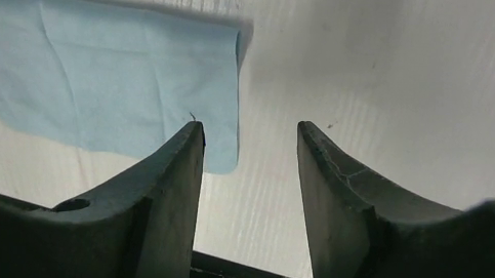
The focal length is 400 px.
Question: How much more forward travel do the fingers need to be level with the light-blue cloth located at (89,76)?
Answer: About 4.5 cm.

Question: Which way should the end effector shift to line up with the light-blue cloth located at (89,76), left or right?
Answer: Left.

